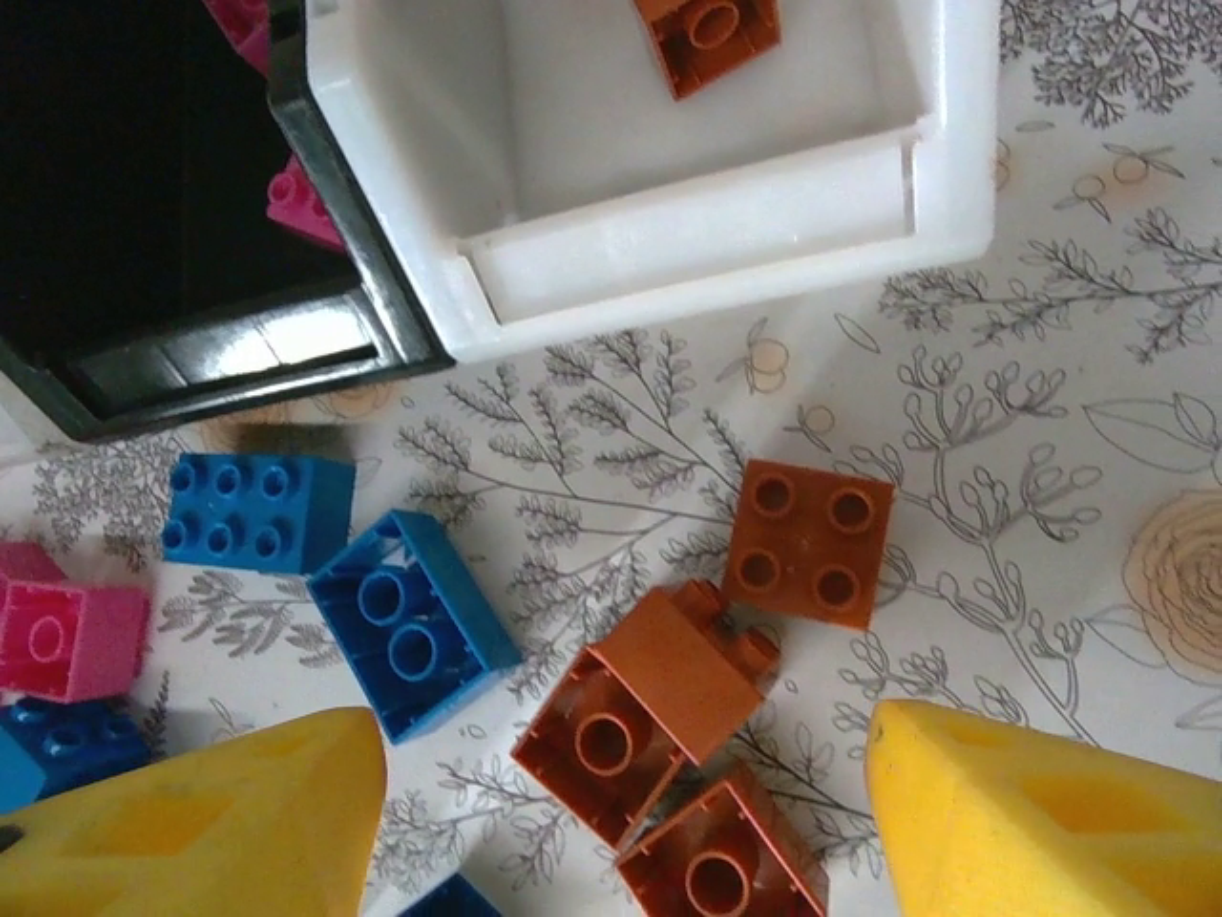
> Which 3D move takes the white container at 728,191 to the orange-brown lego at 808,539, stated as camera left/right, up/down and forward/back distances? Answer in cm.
right 1.8 centimeters, down 7.0 centimeters, forward 0.9 centimeters
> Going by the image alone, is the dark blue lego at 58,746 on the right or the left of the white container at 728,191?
left
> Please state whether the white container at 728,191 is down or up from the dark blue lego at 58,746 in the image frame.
up
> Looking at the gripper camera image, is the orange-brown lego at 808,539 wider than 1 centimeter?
yes
